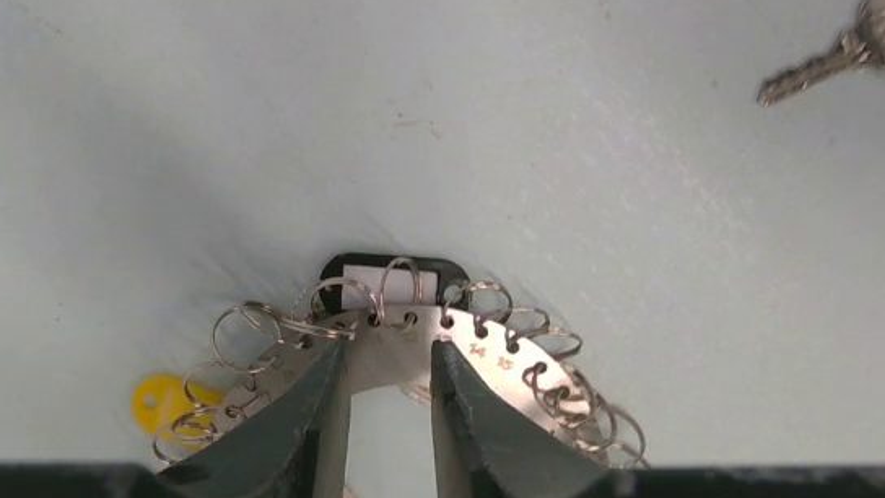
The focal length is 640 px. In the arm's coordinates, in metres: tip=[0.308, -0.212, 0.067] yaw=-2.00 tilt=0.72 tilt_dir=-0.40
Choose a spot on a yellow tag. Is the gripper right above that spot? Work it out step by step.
Yellow tag: at (160, 402)
Where the gripper would land: (396, 308)
Offset right in the picture ≈ -0.081 m
Offset up in the picture ≈ -0.033 m
Picture right, in the arm's axes = (cos(yaw), sin(yaw)) = (cos(-2.00), sin(-2.00)) = (-0.416, -0.909)
Picture up, in the arm's axes = (-sin(yaw), cos(yaw)) = (0.909, -0.416)
Move = offset right × picture right + offset up × picture up = -0.081 × (-0.416, -0.909) + (-0.033) × (0.909, -0.416) = (0.004, 0.087) m
Goal = tip + move = (0.308, -0.212) + (0.004, 0.087) = (0.312, -0.125) m
Distance to move = √(0.004² + 0.087²) = 0.087 m
Lined up (within 0.02 m)? 0.087 ≥ 0.02, so no
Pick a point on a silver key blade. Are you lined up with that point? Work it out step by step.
Silver key blade: at (851, 52)
Where the gripper would land: (396, 308)
Offset right in the picture ≈ 0.137 m
Offset up in the picture ≈ 0.076 m
Picture right, in the arm's axes = (cos(yaw), sin(yaw)) = (cos(-2.00), sin(-2.00)) = (-0.416, -0.909)
Picture up, in the arm's axes = (-sin(yaw), cos(yaw)) = (0.909, -0.416)
Move = offset right × picture right + offset up × picture up = 0.137 × (-0.416, -0.909) + 0.076 × (0.909, -0.416) = (0.012, -0.156) m
Goal = tip + move = (0.308, -0.212) + (0.012, -0.156) = (0.320, -0.368) m
Distance to move = √(0.012² + (-0.156)²) = 0.156 m
Lined up (within 0.02 m)? 0.156 ≥ 0.02, so no
